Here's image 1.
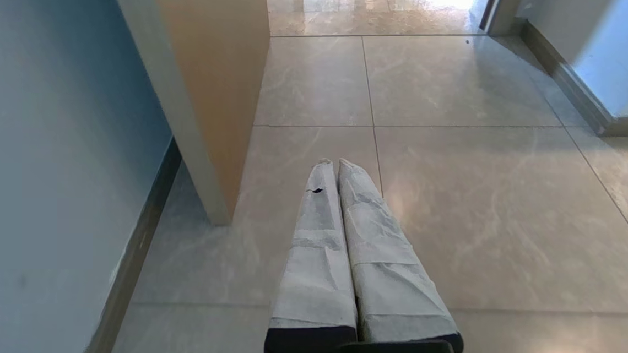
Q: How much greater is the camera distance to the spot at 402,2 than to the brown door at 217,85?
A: Around 106.1 centimetres.
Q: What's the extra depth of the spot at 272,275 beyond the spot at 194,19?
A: Around 16.8 centimetres.
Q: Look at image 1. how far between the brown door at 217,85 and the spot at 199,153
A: Around 16.9 centimetres.
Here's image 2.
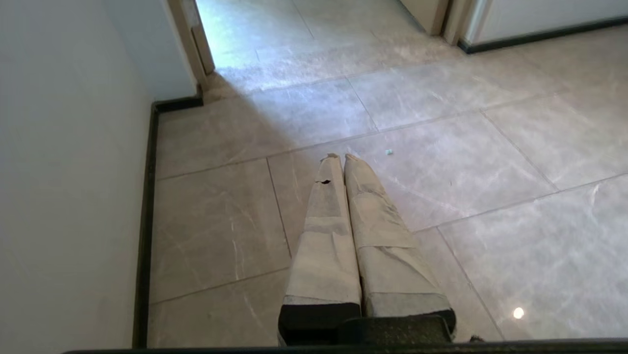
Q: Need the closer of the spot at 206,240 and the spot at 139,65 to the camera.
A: The spot at 206,240.
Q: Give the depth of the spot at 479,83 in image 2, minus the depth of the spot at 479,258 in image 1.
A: 46.1 centimetres.
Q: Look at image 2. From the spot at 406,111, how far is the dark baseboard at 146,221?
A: Around 96.5 centimetres.
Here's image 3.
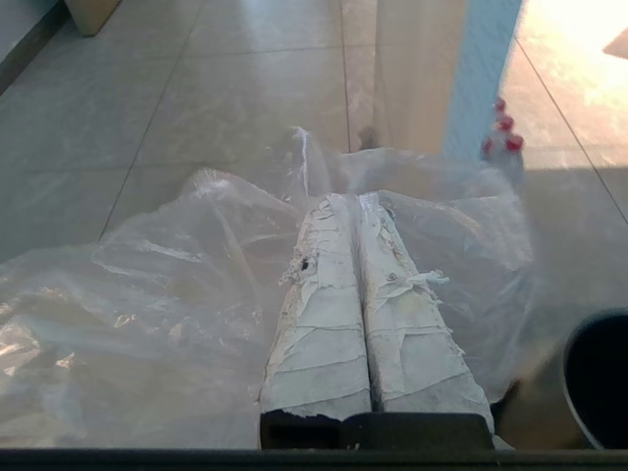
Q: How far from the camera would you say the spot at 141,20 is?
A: Around 181.3 centimetres.
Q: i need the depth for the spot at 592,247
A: Around 90.7 centimetres.
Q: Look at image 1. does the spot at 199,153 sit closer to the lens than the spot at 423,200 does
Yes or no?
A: Yes.
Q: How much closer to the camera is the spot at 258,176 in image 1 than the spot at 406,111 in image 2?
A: 16.6 centimetres.
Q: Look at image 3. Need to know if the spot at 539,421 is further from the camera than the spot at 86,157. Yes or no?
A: No.
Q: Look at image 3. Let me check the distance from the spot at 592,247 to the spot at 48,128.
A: Around 154.7 centimetres.
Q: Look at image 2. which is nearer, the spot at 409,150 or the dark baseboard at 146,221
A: The dark baseboard at 146,221.
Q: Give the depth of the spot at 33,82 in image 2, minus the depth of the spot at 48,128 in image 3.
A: -76.6 centimetres.
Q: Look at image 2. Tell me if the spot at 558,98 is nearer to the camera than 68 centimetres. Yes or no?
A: No.
